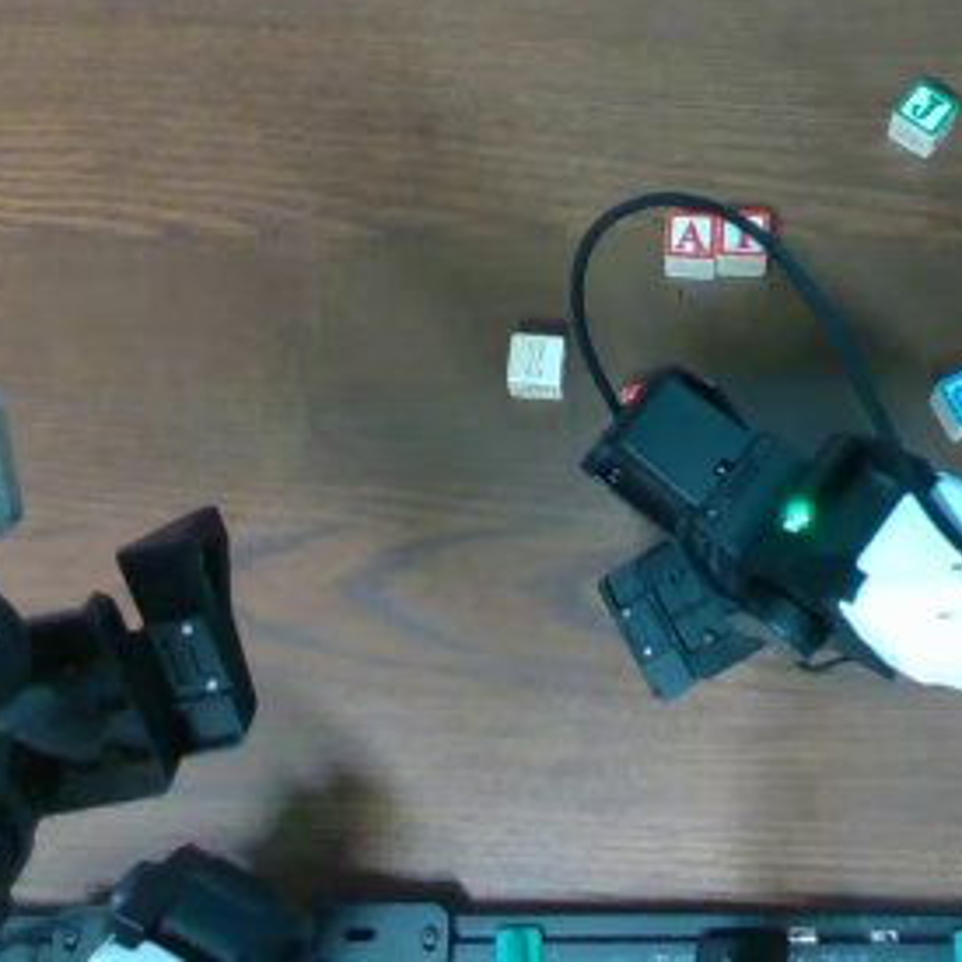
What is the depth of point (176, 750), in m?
0.475
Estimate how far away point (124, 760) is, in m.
0.464
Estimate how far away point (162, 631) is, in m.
0.469
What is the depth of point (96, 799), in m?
0.470
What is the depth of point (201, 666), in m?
0.475
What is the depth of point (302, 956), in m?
0.701
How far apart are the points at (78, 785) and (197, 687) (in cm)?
4.2
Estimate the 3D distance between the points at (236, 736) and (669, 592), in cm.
29.1
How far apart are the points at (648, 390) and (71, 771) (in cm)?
26.2
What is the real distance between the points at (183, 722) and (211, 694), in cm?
1.4
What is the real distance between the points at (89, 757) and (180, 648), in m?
0.039
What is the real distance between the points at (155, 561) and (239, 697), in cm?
5.1
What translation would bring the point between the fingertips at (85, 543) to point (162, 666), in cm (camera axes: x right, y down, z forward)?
5.1, 2.7, -7.3
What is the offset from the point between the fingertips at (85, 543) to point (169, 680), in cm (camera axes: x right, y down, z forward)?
5.2, 3.1, -7.1
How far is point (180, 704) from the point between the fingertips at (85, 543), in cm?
9.5
